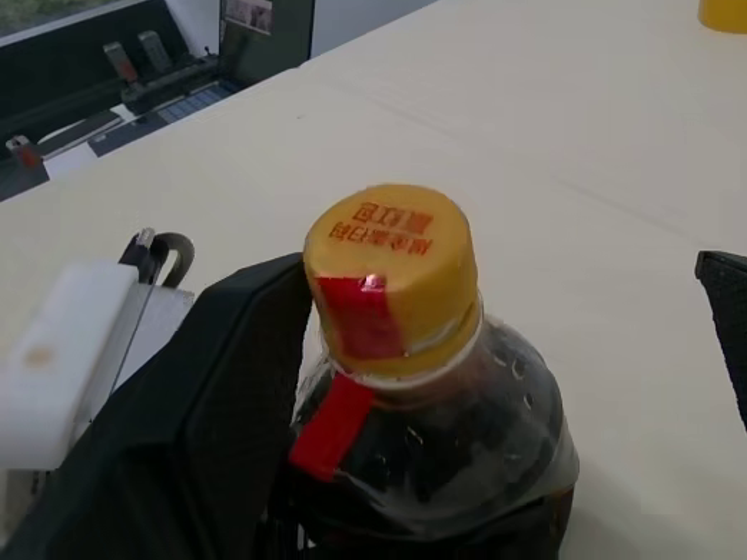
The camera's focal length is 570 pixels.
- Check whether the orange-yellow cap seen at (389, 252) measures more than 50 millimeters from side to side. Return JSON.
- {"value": false}
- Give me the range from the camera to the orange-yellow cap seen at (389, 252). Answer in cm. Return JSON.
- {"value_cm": 9.1}
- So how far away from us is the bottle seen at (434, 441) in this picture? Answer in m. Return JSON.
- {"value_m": 0.108}
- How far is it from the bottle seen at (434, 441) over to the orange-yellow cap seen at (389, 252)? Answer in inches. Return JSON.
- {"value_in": 1.6}
